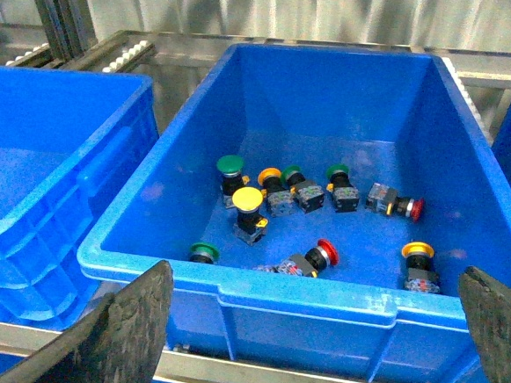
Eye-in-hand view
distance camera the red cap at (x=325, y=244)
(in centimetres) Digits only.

45.0

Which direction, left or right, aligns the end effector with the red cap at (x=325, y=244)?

right

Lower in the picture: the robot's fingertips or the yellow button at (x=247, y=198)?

the robot's fingertips

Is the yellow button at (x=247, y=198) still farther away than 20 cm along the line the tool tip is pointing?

yep

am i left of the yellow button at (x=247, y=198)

nope

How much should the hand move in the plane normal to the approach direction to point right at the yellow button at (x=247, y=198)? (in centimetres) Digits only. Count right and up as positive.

[-5.2, -16.5]

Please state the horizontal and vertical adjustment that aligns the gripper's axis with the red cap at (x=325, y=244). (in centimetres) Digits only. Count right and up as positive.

[4.9, -20.8]

